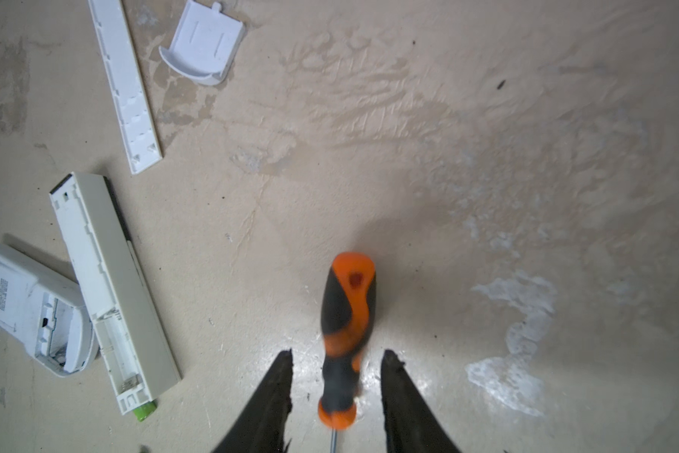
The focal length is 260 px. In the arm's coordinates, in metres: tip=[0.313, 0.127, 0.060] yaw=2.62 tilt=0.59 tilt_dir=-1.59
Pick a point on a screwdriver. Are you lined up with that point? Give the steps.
Screwdriver: at (349, 314)
Going straight down, the gripper lands at: (345, 348)
Offset right in the picture ≈ 0.001 m
Offset up in the picture ≈ 0.014 m
Picture right, in the arm's axes = (cos(yaw), sin(yaw)) = (cos(2.62), sin(2.62)) = (-0.867, 0.498)
Picture up, in the arm's axes = (-sin(yaw), cos(yaw)) = (-0.498, -0.867)
Move = offset right × picture right + offset up × picture up = 0.001 × (-0.867, 0.498) + 0.014 × (-0.498, -0.867) = (-0.008, -0.012) m
Goal = tip + move = (0.313, 0.127) + (-0.008, -0.012) = (0.305, 0.115) m
Length of the move = √((-0.008)² + (-0.012)²) = 0.014 m
Lined up (within 0.02 m)? 0.014 < 0.02, so yes
